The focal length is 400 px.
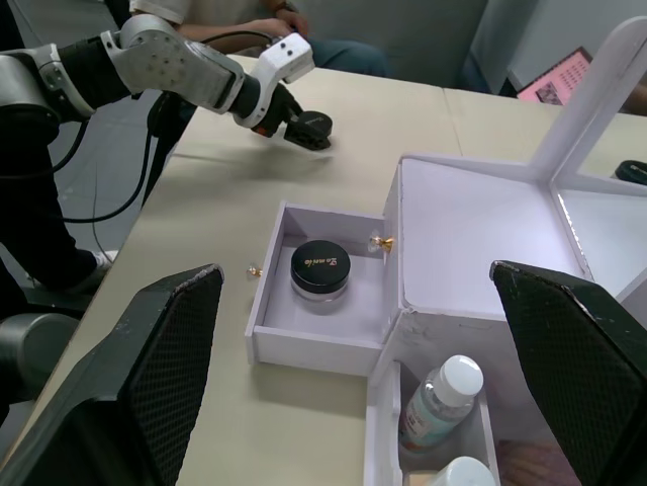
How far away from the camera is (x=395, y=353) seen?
26.5 centimetres

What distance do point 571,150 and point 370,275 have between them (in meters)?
0.198

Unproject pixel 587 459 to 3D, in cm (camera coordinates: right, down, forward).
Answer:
(4.5, 3.8, 6.8)

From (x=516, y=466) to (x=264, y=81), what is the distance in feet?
1.350

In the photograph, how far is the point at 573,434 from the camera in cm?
7.2

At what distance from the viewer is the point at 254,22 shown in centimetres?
96.1

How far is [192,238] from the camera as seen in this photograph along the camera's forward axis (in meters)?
0.389

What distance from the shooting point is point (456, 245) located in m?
0.257

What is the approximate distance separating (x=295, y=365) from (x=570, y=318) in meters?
0.258

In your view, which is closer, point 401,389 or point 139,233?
point 401,389

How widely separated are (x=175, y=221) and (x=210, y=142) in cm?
14.5

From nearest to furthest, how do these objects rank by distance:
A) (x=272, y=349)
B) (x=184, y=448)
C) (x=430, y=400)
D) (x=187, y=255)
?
(x=184, y=448) → (x=430, y=400) → (x=272, y=349) → (x=187, y=255)

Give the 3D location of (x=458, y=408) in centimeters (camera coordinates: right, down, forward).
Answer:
(7.2, 9.2, 21.6)

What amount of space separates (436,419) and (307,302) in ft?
0.515

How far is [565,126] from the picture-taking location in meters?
0.308

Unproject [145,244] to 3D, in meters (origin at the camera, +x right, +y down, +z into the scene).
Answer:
(-0.172, 0.004, 0.378)

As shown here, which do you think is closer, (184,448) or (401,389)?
(184,448)

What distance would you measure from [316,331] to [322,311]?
0.071 feet

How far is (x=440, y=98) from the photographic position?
669 mm

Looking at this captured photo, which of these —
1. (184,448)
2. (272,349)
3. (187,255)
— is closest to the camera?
(184,448)

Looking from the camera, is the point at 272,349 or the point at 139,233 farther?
the point at 139,233

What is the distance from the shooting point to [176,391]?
0.071m

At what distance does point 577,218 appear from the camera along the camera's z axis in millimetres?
284
